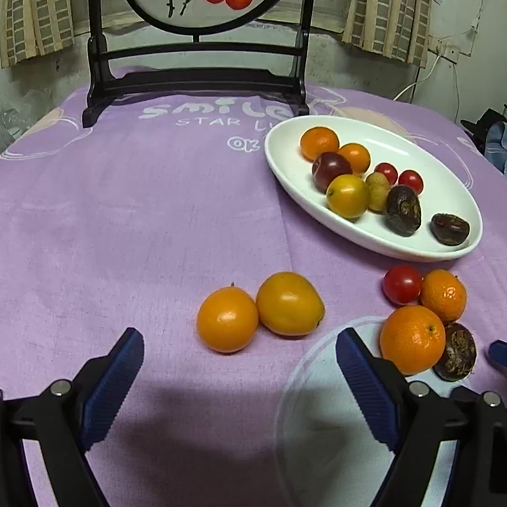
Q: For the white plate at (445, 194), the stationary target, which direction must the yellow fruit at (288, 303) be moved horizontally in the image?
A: right
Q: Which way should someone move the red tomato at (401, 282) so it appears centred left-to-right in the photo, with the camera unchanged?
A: left
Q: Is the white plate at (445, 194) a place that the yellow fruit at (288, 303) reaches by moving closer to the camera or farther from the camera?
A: farther
